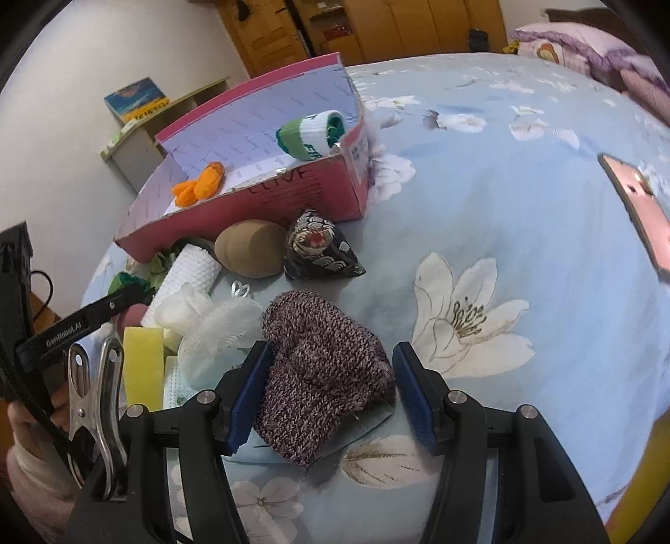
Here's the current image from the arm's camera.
Operator: Give me the depth of the purple knit sock at pixel (x=322, y=376).
Robot: 92 mm
Operator: Give me the depth of the spot at pixel (x=269, y=311).
Robot: 116 mm
Operator: Give me the depth of the spot at pixel (x=523, y=279).
Robot: 103 mm
Operator: Give me the depth of the spot at pixel (x=161, y=195).
Robot: 282 mm
Operator: Give me the depth of the spot at pixel (x=542, y=391).
Robot: 72 mm
Operator: Give me the depth of the spot at pixel (x=235, y=355).
Robot: 115 mm
Operator: For this image, determine the depth of the spot at pixel (x=480, y=185).
Robot: 148 mm
Operator: Say how far the purple knit sock at pixel (x=322, y=376) is from the spot at pixel (x=237, y=434).
Robot: 39 mm
